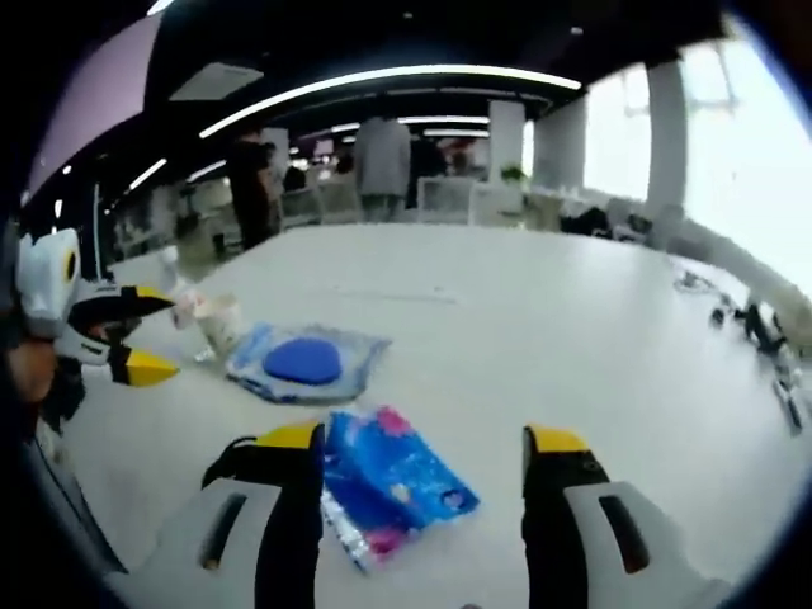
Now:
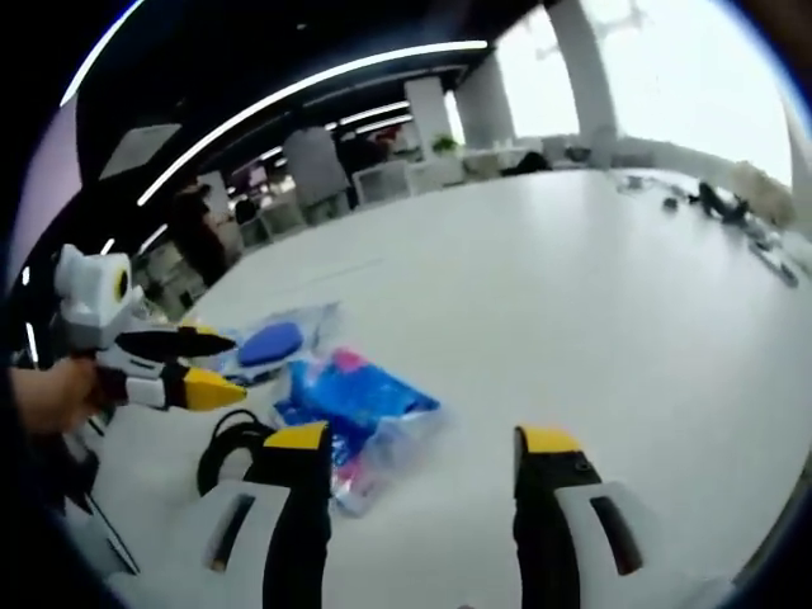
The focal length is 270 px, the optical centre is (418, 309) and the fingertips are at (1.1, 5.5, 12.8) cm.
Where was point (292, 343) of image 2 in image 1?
[332, 372]
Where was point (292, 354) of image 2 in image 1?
[329, 386]
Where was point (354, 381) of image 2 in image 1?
[395, 448]
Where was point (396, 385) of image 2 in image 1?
[436, 463]
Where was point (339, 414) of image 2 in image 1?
[376, 486]
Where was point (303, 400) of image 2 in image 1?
[342, 458]
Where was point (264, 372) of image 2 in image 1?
[293, 394]
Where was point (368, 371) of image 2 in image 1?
[411, 440]
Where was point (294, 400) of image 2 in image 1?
[332, 454]
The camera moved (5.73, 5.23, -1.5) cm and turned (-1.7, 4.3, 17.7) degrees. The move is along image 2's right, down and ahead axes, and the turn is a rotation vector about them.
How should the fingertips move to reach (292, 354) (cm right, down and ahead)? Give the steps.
In image 1: (329, 386)
Lens distortion: small
Without the rotation = (329, 386) rotated by (1.7, -4.3, -17.7) degrees = (334, 406)
Parallax in y = 406 − 354 = 52 px
Pixels from centre = 406 − 309 = 97 px
Depth = (focal length × move down − pixels from centre × move ahead) / parallax = (270 × 5.23 − 97 × (-1.5)) / 52 = (1412.1 − (-145.5)) / 52 = 1557.6 / 52 = 30.0 cm
Right of the camera ≈ -15.4 cm
Down from the camera ≈ 5.5 cm
Offset = (right, down, depth) − fingertips = (-15.4, 5.5, 30.0) − (1.1, 5.5, 12.8) = (-16.5, 0.0, 17.2) cm
Between the fingers? no
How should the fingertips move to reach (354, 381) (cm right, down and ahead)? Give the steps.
In image 1: (395, 448)
Lens distortion: too large to triangulate
Depth ≈ 22.4 cm
Right of the camera ≈ -5.6 cm
Down from the camera ≈ 6.3 cm
Offset = (right, down, depth) − fingertips = (-5.6, 6.3, 22.4) − (1.1, 5.5, 12.8) = (-6.7, 0.8, 9.6) cm
Between the fingers? no
